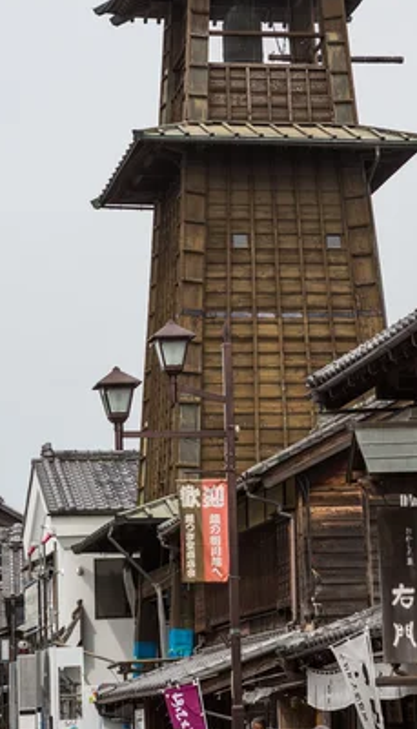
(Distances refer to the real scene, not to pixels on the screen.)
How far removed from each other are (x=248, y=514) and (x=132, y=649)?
33.7ft

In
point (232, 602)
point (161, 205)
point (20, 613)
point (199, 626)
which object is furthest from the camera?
point (20, 613)

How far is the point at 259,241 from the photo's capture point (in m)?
37.7

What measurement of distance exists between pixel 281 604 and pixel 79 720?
10.2m

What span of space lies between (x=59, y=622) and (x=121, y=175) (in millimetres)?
10194

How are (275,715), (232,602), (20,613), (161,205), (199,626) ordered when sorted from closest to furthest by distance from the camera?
(232,602) < (275,715) < (199,626) < (161,205) < (20,613)

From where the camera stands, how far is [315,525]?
2669 centimetres

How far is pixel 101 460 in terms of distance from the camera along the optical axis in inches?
1798

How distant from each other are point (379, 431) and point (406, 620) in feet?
6.41

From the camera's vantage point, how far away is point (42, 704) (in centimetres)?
3801

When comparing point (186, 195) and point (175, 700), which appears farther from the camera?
point (186, 195)

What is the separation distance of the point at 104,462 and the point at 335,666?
81.7ft

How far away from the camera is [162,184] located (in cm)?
3948

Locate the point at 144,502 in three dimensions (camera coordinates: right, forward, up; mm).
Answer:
(-1434, 39827, -3093)

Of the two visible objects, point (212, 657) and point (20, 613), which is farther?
point (20, 613)

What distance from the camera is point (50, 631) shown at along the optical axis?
4160 cm

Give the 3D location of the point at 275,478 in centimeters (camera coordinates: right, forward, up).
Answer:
(100, 2639, -169)

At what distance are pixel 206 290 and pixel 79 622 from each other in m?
8.17

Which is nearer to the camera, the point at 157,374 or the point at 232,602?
the point at 232,602

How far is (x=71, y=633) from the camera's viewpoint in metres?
39.4

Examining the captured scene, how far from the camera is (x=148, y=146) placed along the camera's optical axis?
36703 mm

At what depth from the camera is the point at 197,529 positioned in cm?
2963

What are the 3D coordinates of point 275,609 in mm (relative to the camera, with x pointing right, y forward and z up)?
(1093, 28692, -3972)
